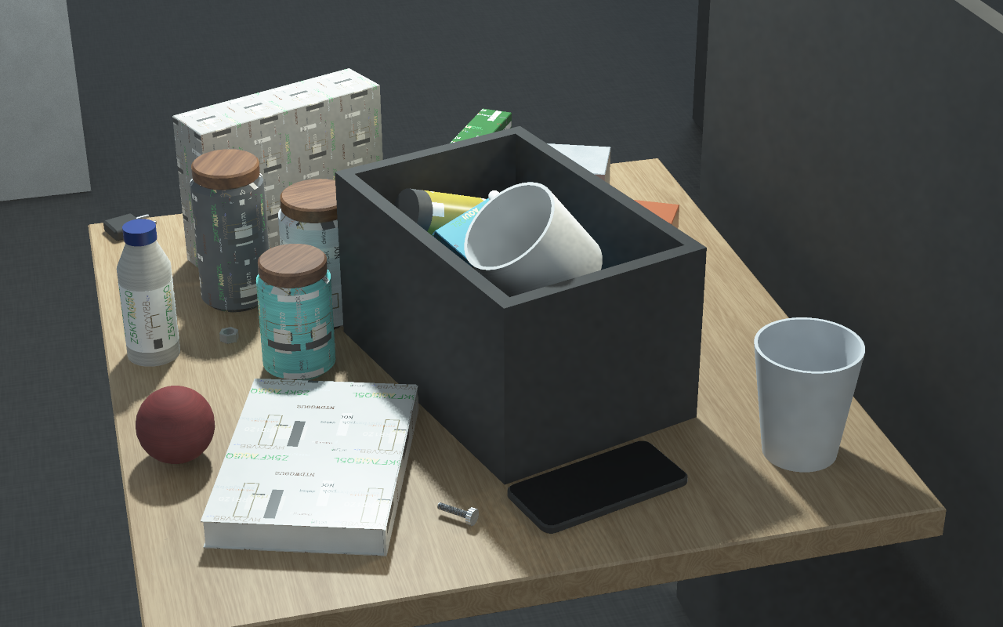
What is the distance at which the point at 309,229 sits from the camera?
1.648 metres

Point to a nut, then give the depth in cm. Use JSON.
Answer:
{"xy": [229, 335], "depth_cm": 168.4}

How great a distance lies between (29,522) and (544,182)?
1222 mm

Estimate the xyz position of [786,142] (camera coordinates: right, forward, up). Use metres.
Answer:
(0.295, 1.826, 0.177)

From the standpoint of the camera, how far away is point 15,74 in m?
3.361

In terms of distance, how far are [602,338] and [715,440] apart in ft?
0.502

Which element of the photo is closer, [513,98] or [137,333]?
[137,333]

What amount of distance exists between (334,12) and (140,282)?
290.3 centimetres

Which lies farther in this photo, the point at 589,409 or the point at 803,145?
the point at 803,145

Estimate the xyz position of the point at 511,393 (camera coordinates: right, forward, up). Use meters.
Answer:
(0.008, 1.442, -0.066)

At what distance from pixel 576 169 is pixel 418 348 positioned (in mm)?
225

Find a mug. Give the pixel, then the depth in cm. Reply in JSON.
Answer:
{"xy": [518, 232], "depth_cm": 153.2}

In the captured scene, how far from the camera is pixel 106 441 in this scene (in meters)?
2.739

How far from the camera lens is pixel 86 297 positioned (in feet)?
10.305

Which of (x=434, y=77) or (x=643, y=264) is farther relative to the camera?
(x=434, y=77)

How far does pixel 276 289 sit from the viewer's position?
1.579 metres

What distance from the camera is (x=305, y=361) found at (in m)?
1.611

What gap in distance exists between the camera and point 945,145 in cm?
149.2

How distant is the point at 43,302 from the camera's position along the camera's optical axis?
3127 mm
